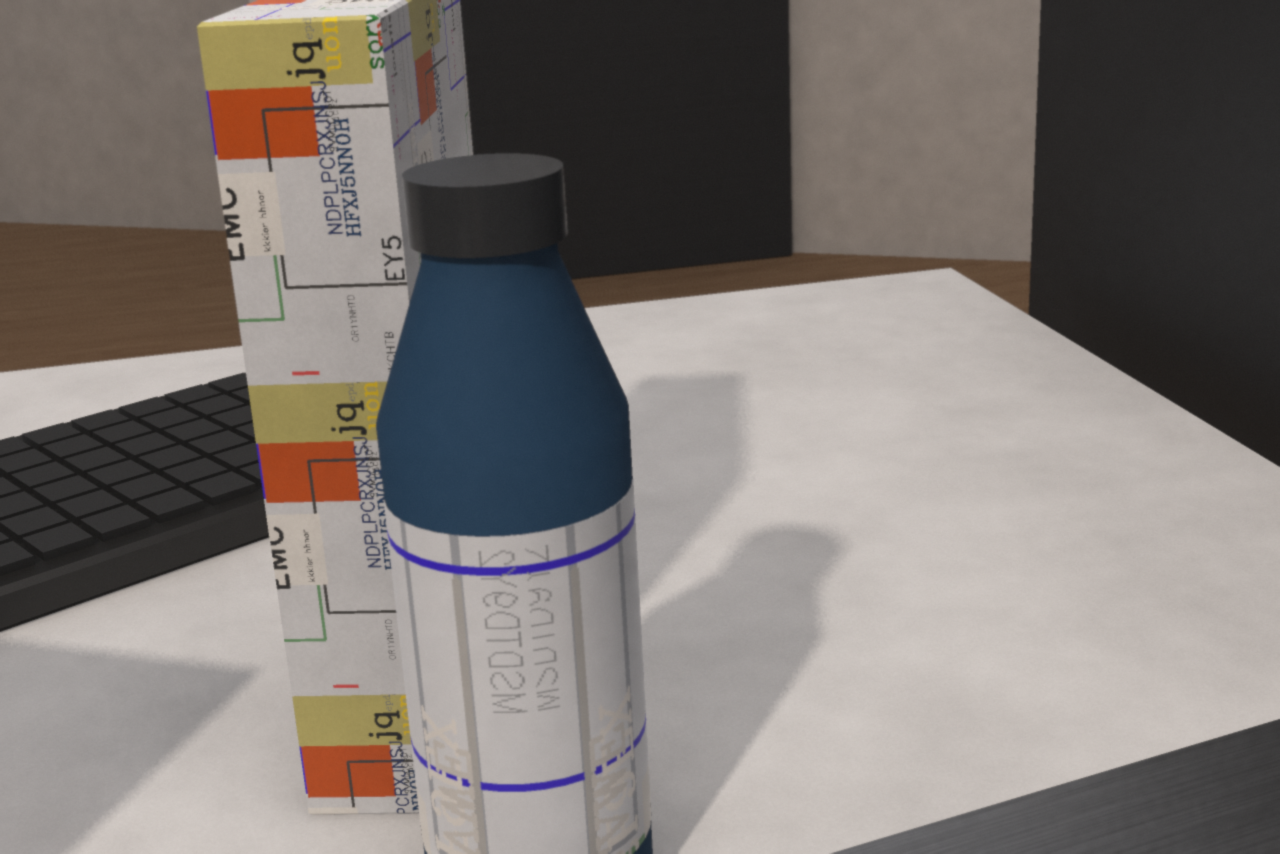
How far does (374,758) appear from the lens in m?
0.374

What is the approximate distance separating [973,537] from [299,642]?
23.4 cm

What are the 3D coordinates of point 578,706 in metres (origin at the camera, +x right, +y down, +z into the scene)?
(-0.012, 0.055, 0.314)

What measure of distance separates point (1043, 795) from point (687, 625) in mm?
134

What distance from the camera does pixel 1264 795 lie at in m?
0.349

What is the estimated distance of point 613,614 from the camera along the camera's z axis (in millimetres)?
314

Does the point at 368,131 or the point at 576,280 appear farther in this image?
the point at 576,280

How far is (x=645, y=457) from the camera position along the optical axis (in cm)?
58.6

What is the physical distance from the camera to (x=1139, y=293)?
725 millimetres

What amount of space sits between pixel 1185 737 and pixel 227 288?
331.4 centimetres

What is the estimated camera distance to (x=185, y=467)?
0.552 m

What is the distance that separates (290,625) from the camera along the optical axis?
0.362 m

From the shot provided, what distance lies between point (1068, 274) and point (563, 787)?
0.544 meters

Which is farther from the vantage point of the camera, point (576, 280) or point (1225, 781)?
point (576, 280)

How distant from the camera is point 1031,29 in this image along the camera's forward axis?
3.243 meters

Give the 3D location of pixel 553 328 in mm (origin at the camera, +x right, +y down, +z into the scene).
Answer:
(-16, -18, 296)
